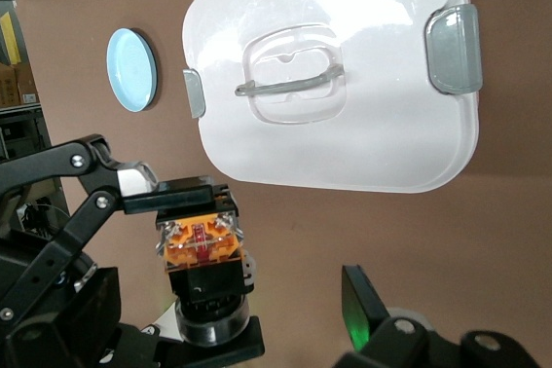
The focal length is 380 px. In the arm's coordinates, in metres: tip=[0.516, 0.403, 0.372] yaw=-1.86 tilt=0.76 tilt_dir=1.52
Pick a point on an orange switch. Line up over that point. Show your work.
Orange switch: pixel (198, 250)
Spot straight below the gripper: (230, 273)
Error right in the picture ~ -0.006 m
Error up in the picture ~ 0.015 m
Picture right, in the arm's axes = (cos(yaw), sin(yaw)) = (cos(-1.86), sin(-1.86)) = (-0.285, -0.958)
Picture up, in the arm's axes = (-sin(yaw), cos(yaw)) = (0.958, -0.285)
Move = error right * picture right + error up * picture up = -0.006 * (-0.285, -0.958) + 0.015 * (0.958, -0.285) = (0.016, 0.001) m
New position = tip + move = (0.516, 0.403) + (0.016, 0.001) = (0.532, 0.404) m
Distance to move = sqrt(0.016**2 + 0.001**2) = 0.016 m
Lined up before the move (within 0.02 m)? 0.016 < 0.02, so yes
